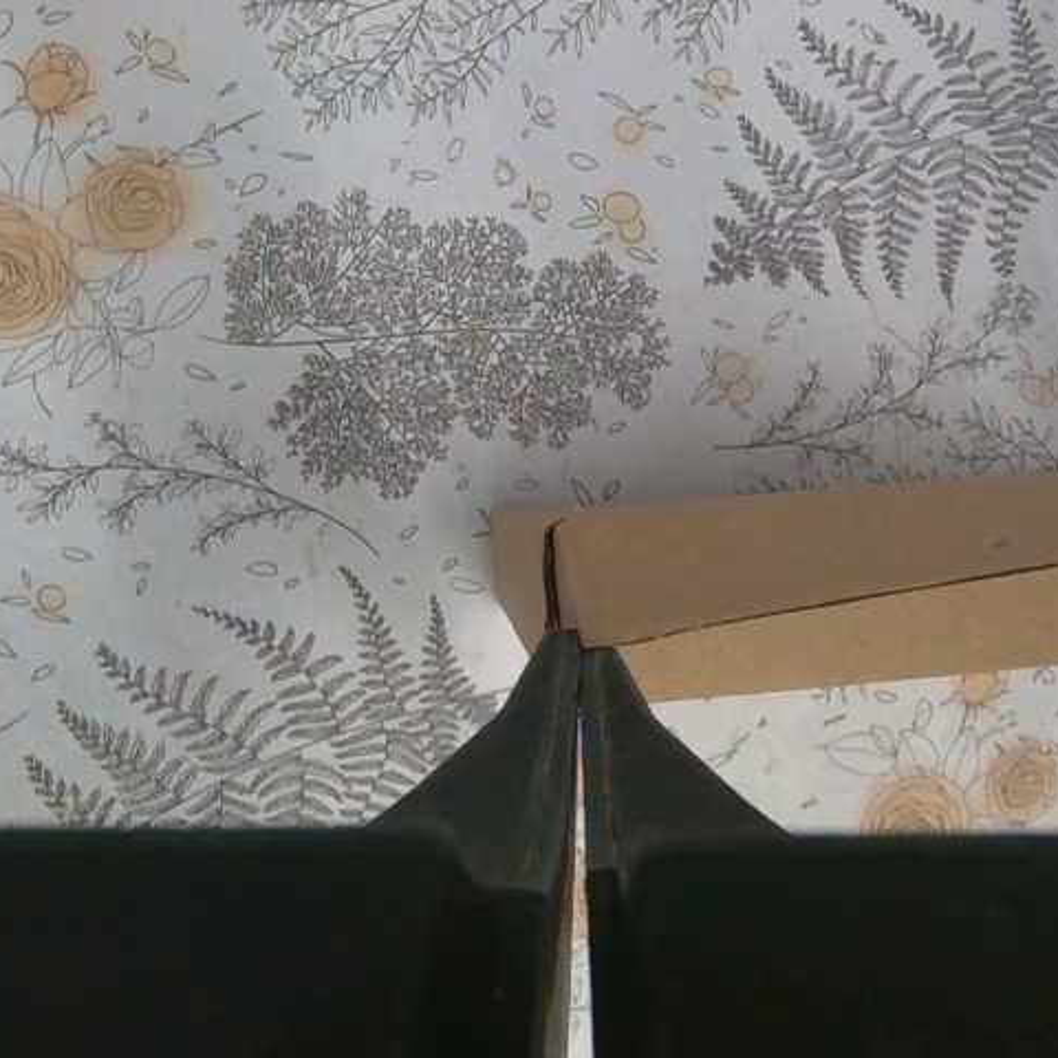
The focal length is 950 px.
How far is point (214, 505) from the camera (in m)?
0.275
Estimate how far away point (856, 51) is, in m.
0.303
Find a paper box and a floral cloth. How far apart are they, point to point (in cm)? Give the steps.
Paper box: pixel (792, 589), depth ≈ 15.8 cm
Floral cloth: pixel (170, 296), depth ≈ 27.1 cm
Difference across the image ≈ 17.4 cm
Depth difference = 27.1 − 15.8 = 11.3 cm
Straight-line distance = √(difference across the image² + depth difference²) = √(17.4² + 11.3²) = 20.7 cm
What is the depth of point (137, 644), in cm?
27.3
